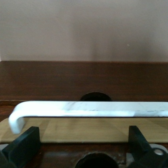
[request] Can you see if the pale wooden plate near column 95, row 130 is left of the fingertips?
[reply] No
